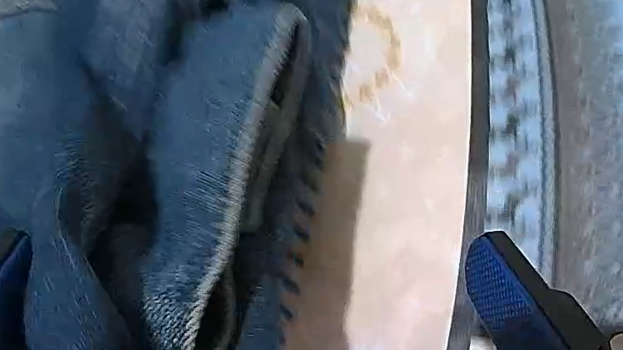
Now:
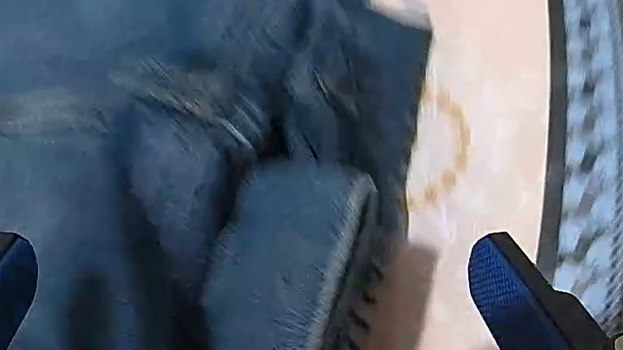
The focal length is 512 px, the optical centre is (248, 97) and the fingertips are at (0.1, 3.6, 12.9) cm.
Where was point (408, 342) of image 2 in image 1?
[353, 224]
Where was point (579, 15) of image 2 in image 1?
out of view
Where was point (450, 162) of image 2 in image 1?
[382, 63]
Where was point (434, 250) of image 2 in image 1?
[372, 138]
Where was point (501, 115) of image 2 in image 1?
[428, 24]
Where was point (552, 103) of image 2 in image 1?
[473, 11]
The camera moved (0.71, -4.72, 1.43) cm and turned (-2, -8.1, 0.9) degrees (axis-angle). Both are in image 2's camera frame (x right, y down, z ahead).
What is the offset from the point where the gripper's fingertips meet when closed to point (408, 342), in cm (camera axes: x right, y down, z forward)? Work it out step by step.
Same point in image 1: (353, 224)
Lens distortion: too large to triangulate
Depth by eye ≈ 15.6 cm
Right of the camera ≈ 5.5 cm
Down from the camera ≈ 8.5 cm
From the fingertips = (right, down, depth) − fingertips = (5.5, 8.5, 15.6) − (0.1, 3.6, 12.9) = (5.4, 4.9, 2.7) cm
Between the fingers? no
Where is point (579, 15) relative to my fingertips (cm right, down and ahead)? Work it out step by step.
Same point in image 1: out of view, so can't triangulate
Depth by eye ≈ 18.3 cm
Right of the camera ≈ 14.1 cm
Down from the camera ≈ -3.5 cm
From the fingertips = (right, down, depth) − fingertips = (14.1, -3.5, 18.3) − (0.1, 3.6, 12.9) = (14.0, -7.1, 5.4) cm
Between the fingers? no
